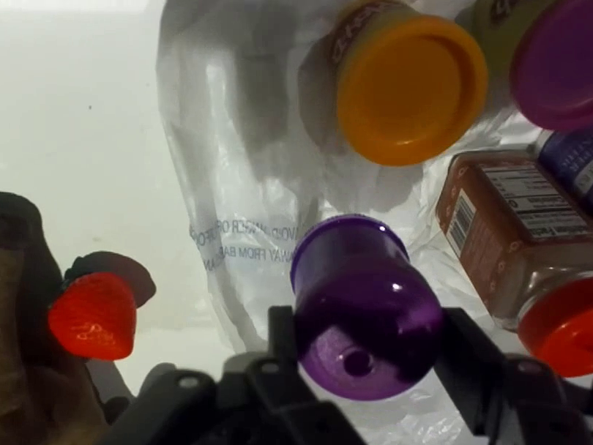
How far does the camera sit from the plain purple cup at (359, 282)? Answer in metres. 0.154 m from the camera.
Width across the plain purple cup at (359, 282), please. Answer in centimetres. roughly 4.2 cm
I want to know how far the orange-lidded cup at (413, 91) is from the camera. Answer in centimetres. Estimated at 18.0 cm.
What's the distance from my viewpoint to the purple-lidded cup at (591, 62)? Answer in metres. Close to 0.182 m.
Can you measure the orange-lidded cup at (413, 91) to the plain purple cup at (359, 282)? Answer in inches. My estimate is 2.8 in.
